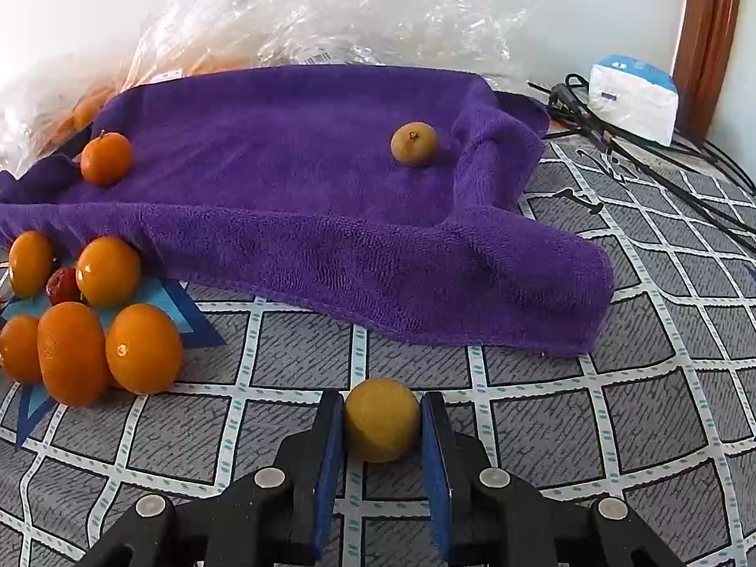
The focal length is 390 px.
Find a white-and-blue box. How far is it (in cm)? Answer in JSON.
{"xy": [633, 99], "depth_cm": 26.7}
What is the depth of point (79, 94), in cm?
29.7
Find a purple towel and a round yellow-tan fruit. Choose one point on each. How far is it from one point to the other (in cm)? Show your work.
Purple towel: at (311, 201), depth ≈ 19.7 cm
Round yellow-tan fruit: at (382, 428), depth ≈ 10.4 cm
Offset in the image plane ≈ 9.5 cm
Depth offset = 19.7 − 10.4 = 9.3 cm
Straight-line distance = √(offset in the image plane² + depth offset²) = √(9.5² + 9.3²) = 13.3 cm
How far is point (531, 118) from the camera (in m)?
0.25
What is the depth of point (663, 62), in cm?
35.1
